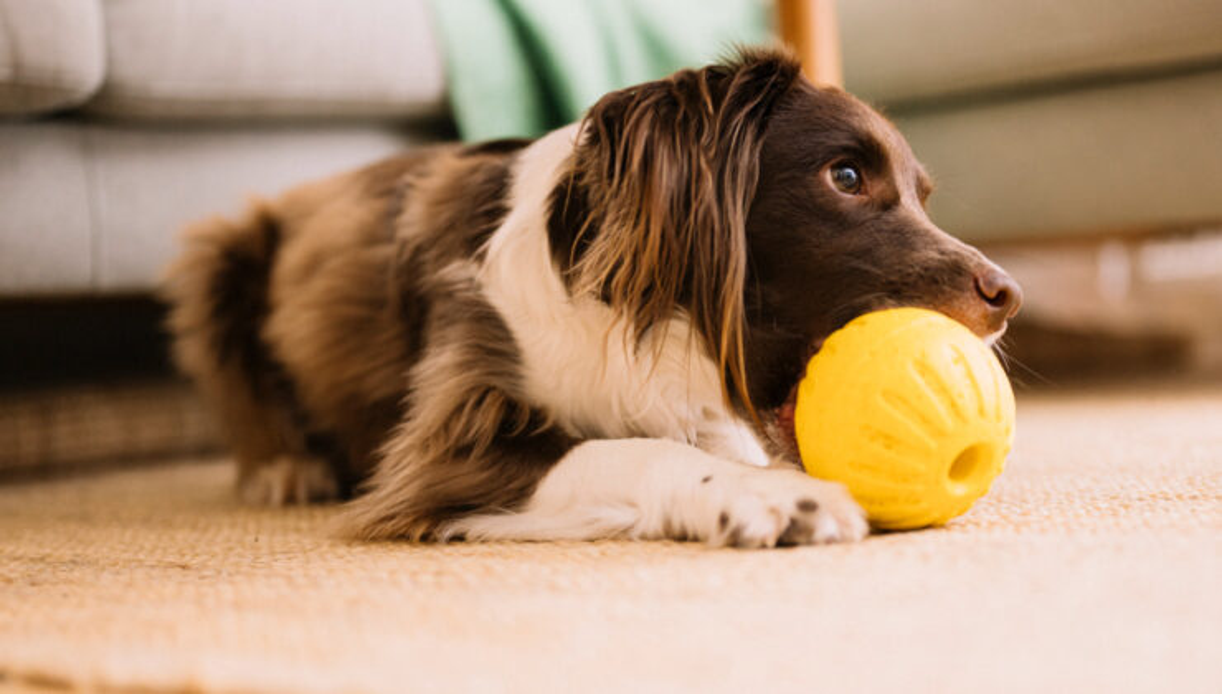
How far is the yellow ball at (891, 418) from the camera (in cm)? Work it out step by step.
Opposite edges: (905, 307), (903, 530)
True span ≈ 9.7 cm
Span in the image = sqrt((905 - 903)^2 + (530 - 307)^2) = 223 px
Focal length ≈ 2530 px
Distance from the camera = focal length * true span / span in the image = 2530 * 9.7 / 223 = 110.0 cm
